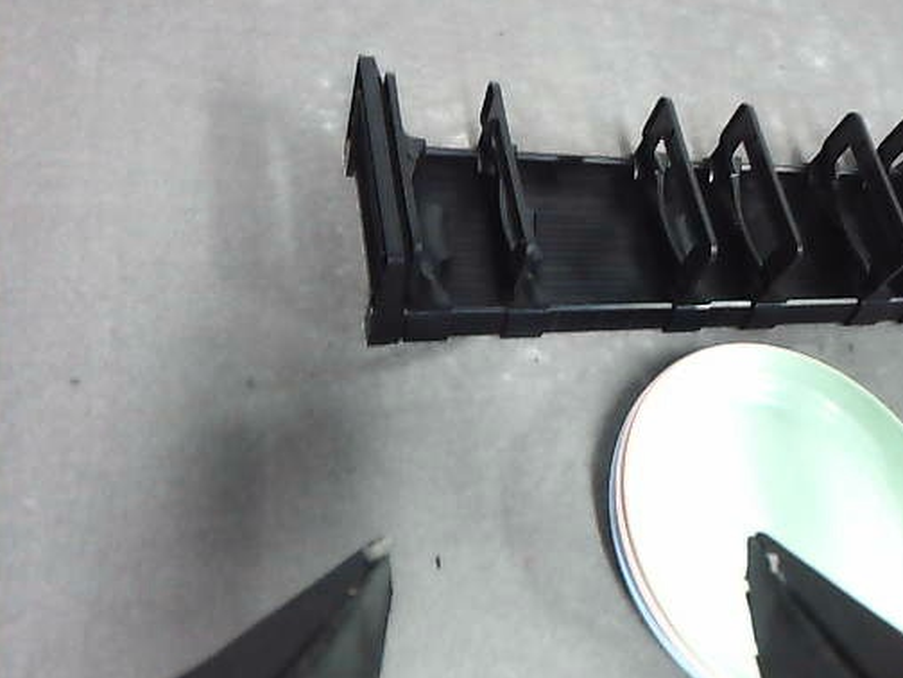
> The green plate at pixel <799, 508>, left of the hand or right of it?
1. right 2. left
1.
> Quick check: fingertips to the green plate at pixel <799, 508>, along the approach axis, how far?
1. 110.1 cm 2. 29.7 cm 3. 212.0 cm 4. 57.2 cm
2.
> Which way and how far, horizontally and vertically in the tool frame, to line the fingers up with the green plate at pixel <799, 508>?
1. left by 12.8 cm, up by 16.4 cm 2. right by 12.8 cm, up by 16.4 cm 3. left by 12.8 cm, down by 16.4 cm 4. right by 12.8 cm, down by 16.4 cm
4.
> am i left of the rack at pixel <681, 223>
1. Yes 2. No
1.
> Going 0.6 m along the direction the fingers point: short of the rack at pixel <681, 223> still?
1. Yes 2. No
2.
